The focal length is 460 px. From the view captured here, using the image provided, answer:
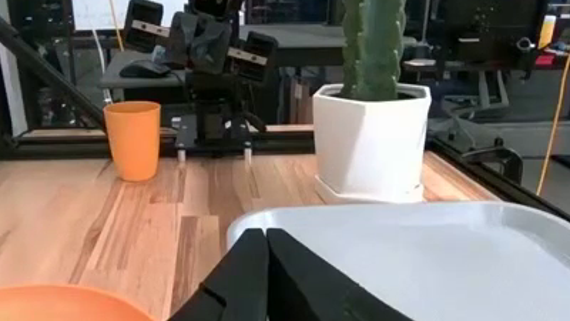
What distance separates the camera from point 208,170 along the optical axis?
69.5 centimetres

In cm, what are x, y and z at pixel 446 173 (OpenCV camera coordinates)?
(23.6, 1.9, 72.0)

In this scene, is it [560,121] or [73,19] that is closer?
[73,19]

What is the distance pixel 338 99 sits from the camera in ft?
1.751

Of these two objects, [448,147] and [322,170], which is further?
[448,147]

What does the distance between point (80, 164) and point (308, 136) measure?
1.292 ft

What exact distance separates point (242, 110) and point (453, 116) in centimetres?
335.9

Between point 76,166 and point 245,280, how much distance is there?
70.1cm

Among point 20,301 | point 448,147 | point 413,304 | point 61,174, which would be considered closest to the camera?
point 20,301

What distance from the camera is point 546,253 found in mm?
497

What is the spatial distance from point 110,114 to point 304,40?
2.402 ft

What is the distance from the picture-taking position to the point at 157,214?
0.546 m

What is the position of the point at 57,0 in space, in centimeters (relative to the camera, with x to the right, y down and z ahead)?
(-172.2, -121.4, 330.5)

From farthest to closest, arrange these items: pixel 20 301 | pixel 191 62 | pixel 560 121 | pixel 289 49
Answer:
1. pixel 560 121
2. pixel 289 49
3. pixel 191 62
4. pixel 20 301

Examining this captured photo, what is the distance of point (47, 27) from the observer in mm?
3345

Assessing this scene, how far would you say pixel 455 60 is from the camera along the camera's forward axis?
2476mm

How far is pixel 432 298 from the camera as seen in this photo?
41.6 centimetres

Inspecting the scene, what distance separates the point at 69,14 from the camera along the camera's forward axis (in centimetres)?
326.5

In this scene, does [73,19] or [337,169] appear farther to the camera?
[73,19]

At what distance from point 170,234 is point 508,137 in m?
3.741

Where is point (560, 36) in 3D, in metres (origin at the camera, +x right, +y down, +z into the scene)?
(1.461, -0.664, 2.680)

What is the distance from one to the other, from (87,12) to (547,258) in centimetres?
342.5

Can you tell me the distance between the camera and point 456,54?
2.453 meters
